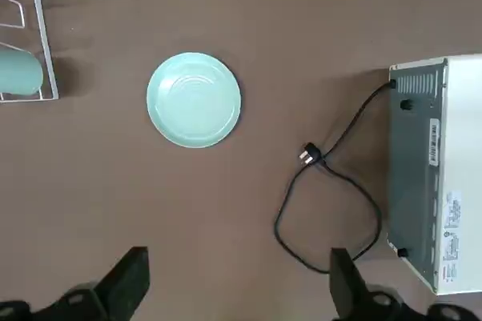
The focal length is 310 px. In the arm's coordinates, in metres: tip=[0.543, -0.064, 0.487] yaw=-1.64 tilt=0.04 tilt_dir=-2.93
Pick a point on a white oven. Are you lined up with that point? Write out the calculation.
White oven: pixel (479, 171)
Going straight down, the gripper lands at: (254, 137)
Error right in the picture ~ 0.324 m
Error up in the picture ~ -0.028 m
Picture right, in the arm's axes = (cos(yaw), sin(yaw)) = (cos(-1.64), sin(-1.64)) = (-0.069, -0.998)
Picture up, in the arm's axes = (-sin(yaw), cos(yaw)) = (0.998, -0.069)
Move = error right * picture right + error up * picture up = 0.324 * (-0.069, -0.998) + (-0.028) * (0.998, -0.069) = (-0.050, -0.321) m
New position = tip + move = (0.543, -0.064) + (-0.050, -0.321) = (0.493, -0.385) m
Distance to move = sqrt((-0.050)**2 + (-0.321)**2) = 0.325 m
Lined up (within 0.02 m)? 0.325 >= 0.02, so no
